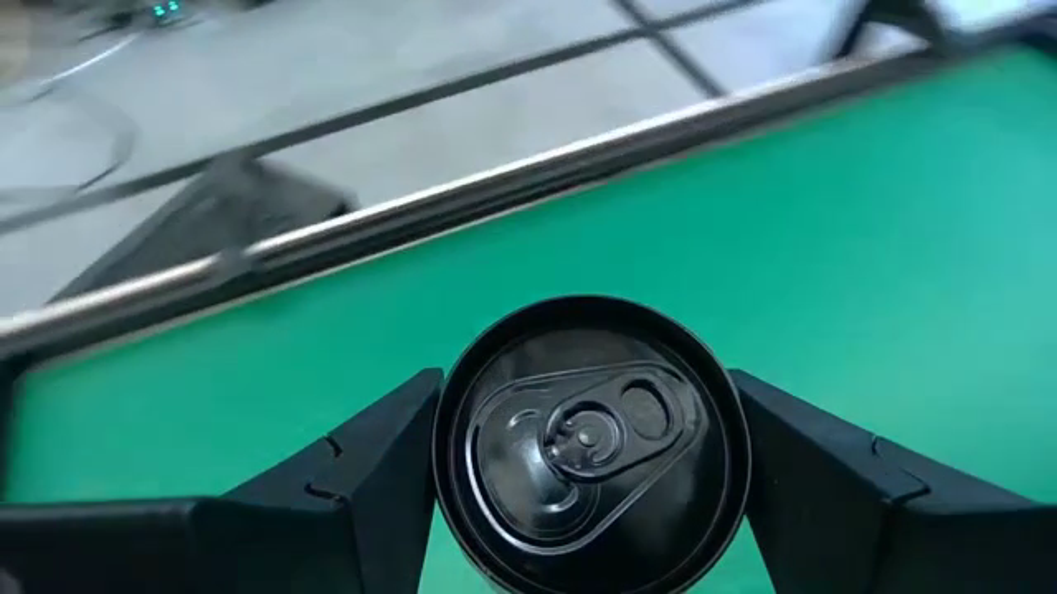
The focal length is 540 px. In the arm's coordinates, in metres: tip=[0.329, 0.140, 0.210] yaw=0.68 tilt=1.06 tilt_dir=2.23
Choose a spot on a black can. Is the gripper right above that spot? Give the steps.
Black can: at (590, 444)
Spot straight below the gripper: (582, 395)
Error right in the picture ≈ 0.000 m
Error up in the picture ≈ -0.016 m
Picture right, in the arm's axes = (cos(yaw), sin(yaw)) = (cos(0.68), sin(0.68)) = (0.778, 0.629)
Picture up, in the arm's axes = (-sin(yaw), cos(yaw)) = (-0.629, 0.778)
Move = error right × picture right + error up × picture up = 0.000 × (0.778, 0.629) + (-0.016) × (-0.629, 0.778) = (0.010, -0.012) m
Goal = tip + move = (0.329, 0.140) + (0.010, -0.012) = (0.339, 0.128) m
Length of the move = √(0.010² + (-0.012)²) = 0.016 m
Lined up (within 0.02 m)? 0.016 < 0.02, so yes
